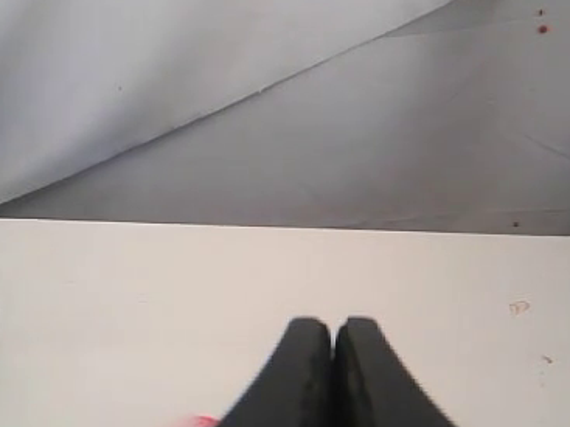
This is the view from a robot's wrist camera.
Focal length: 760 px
So how far away from us is pixel (567, 180) in this picture? It's 93 cm away.
Relative to the camera, is pixel (30, 194) nearer than pixel (458, 362)? Return a boolean. False
Need depth of pixel (505, 70) from the camera. It's about 88 cm away.
How far away from the viewer does pixel (437, 187) sit? Approximately 96 cm.
what depth is pixel (145, 396) at I'd estimate 50 cm.
